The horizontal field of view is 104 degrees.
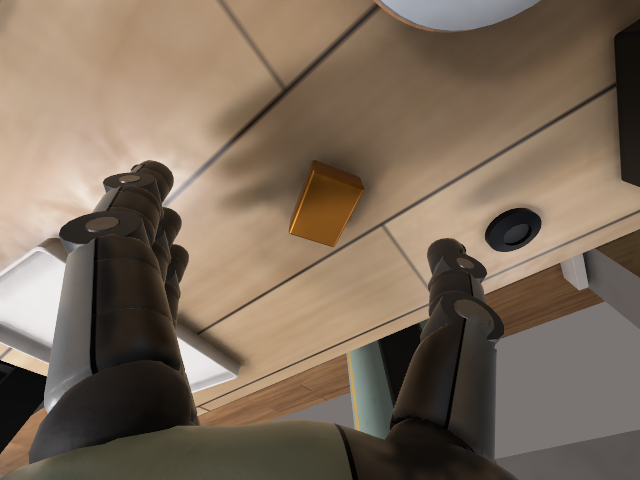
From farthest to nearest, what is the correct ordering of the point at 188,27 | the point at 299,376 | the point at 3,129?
1. the point at 299,376
2. the point at 3,129
3. the point at 188,27

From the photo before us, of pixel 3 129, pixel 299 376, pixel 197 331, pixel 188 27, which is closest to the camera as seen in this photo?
pixel 188 27

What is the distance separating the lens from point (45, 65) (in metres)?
0.119

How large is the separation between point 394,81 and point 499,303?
5.284 feet

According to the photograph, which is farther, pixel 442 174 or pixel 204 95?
pixel 442 174

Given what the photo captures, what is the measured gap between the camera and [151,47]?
11.6 cm

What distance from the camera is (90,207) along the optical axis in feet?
0.533

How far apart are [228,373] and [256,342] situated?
0.058m

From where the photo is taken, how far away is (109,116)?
13.2cm

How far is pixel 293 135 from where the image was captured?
0.140 metres

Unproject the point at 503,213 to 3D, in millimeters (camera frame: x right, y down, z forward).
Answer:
(125, -18, 170)

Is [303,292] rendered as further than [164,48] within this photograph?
Yes

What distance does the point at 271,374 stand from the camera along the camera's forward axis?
288mm

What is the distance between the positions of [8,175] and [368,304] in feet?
0.849

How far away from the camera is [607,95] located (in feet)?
0.430

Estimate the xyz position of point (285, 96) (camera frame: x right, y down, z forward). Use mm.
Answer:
(-18, -74, 129)

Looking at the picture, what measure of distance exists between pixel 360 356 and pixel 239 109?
54.3cm

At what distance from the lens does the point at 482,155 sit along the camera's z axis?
14.8 cm

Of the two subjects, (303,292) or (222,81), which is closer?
(222,81)

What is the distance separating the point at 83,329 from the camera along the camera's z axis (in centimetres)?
4.2

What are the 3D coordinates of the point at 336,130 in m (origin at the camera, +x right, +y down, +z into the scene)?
(0.009, -0.061, 0.138)
